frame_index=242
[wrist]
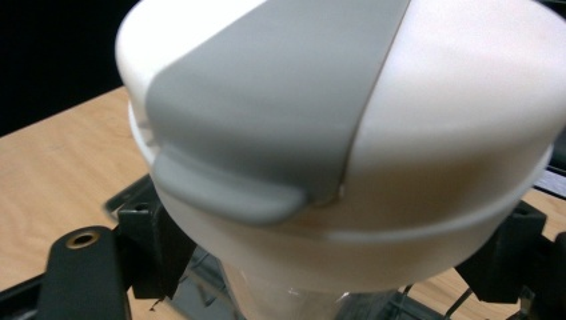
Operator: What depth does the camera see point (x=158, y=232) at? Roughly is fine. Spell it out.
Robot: Seven centimetres
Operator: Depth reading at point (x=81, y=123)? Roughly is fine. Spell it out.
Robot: Forty-two centimetres
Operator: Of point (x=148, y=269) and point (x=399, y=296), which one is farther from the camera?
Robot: Point (x=399, y=296)
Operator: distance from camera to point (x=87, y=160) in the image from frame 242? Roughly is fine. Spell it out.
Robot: Thirty-six centimetres
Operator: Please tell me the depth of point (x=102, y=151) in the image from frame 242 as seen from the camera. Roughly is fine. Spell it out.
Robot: Thirty-seven centimetres
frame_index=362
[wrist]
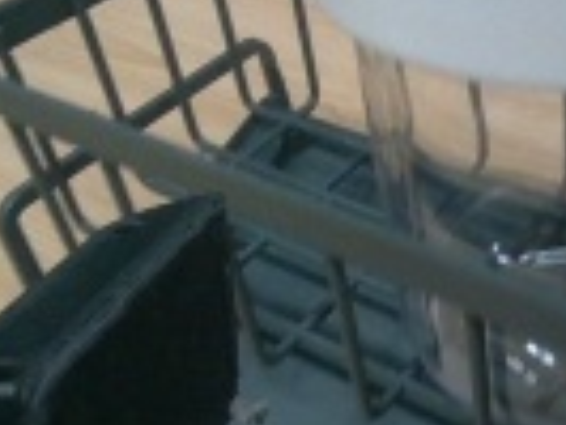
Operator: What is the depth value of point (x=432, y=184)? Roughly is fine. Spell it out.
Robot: Thirteen centimetres
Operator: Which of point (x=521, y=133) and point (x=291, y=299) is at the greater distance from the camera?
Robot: Point (x=291, y=299)
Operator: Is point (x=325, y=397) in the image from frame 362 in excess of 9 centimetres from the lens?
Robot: Yes
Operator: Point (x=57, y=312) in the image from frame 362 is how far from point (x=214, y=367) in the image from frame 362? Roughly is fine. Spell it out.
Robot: Two centimetres
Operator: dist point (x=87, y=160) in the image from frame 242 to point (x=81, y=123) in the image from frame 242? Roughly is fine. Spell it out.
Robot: Ten centimetres
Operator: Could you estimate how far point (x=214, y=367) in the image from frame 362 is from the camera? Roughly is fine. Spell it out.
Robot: Nine centimetres
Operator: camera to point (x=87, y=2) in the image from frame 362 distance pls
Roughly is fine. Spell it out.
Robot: Twenty-two centimetres
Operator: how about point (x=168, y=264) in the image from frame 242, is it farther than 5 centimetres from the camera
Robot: Yes
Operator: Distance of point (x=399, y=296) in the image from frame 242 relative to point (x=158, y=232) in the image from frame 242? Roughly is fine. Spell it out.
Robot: Twenty-two centimetres
